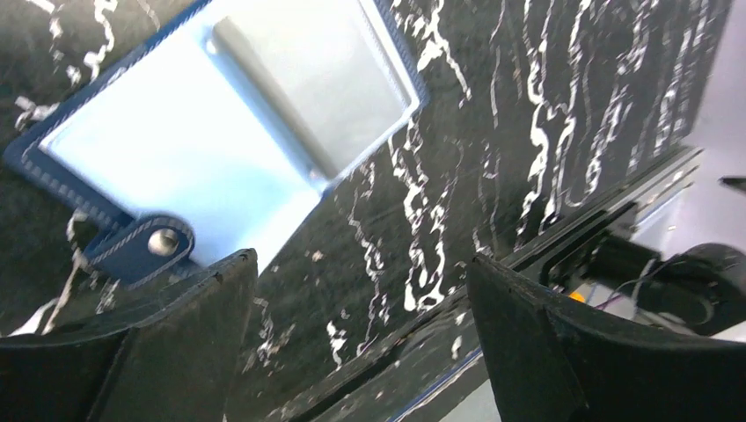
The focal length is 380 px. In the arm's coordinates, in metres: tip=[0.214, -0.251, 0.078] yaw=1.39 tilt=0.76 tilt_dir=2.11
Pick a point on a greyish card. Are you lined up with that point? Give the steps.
Greyish card: pixel (321, 74)
Spot straight below the gripper: (297, 214)
Gap right in the image ≈ 0.013 m
Gap up in the image ≈ 0.065 m
Image right, in the arm's axes = (cos(yaw), sin(yaw)) = (cos(1.39), sin(1.39)) = (0.180, 0.984)
Image up, in the arm's axes = (-sin(yaw), cos(yaw)) = (-0.984, 0.180)
Move = gap right × image right + gap up × image up = 0.013 × (0.180, 0.984) + 0.065 × (-0.984, 0.180) = (-0.062, 0.024) m
Goal = tip + move = (0.214, -0.251) + (-0.062, 0.024) = (0.152, -0.227) m
Length of the move = √((-0.062)² + 0.024²) = 0.066 m
Lined up (within 0.02 m)? 0.066 ≥ 0.02, so no
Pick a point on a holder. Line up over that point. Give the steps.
Holder: pixel (202, 141)
Spot straight below the gripper: (297, 214)
Gap right in the image ≈ -0.040 m
Gap up in the image ≈ 0.042 m
Image right, in the arm's axes = (cos(yaw), sin(yaw)) = (cos(1.39), sin(1.39)) = (0.180, 0.984)
Image up, in the arm's axes = (-sin(yaw), cos(yaw)) = (-0.984, 0.180)
Move = gap right × image right + gap up × image up = -0.040 × (0.180, 0.984) + 0.042 × (-0.984, 0.180) = (-0.049, -0.032) m
Goal = tip + move = (0.214, -0.251) + (-0.049, -0.032) = (0.165, -0.283) m
Length of the move = √((-0.049)² + (-0.032)²) = 0.059 m
Lined up before the move (within 0.02 m)? 0.059 ≥ 0.02, so no
